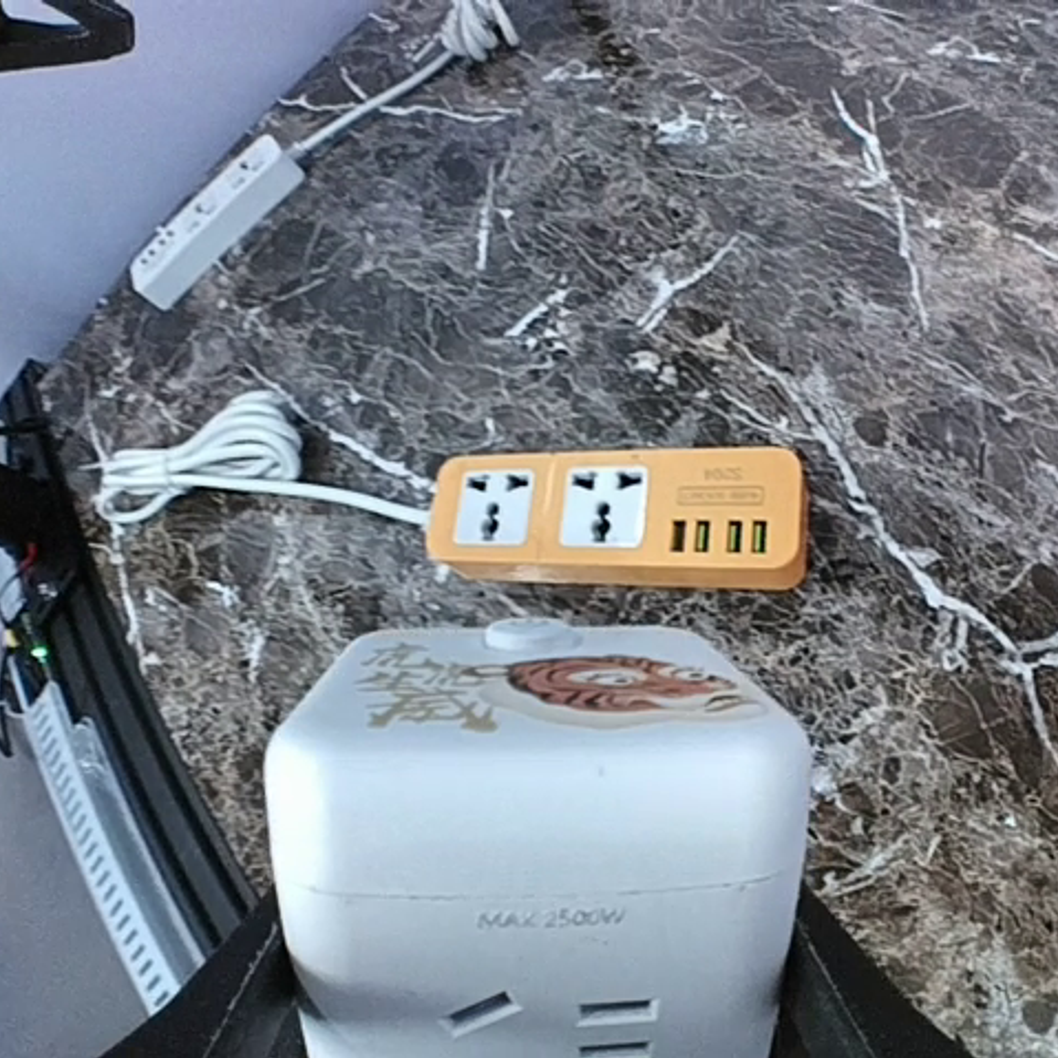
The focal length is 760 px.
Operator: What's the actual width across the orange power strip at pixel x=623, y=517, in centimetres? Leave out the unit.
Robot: 5.4
